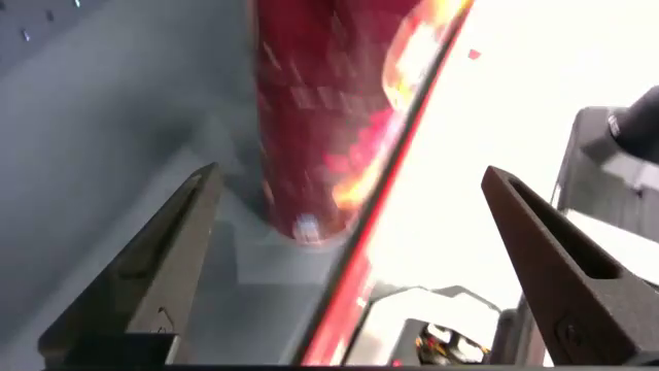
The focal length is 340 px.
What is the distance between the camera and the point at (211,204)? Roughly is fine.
11 cm or so.
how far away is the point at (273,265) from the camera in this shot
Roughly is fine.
That's 21 cm.
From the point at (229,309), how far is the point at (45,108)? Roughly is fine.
Roughly 20 cm in a straight line.
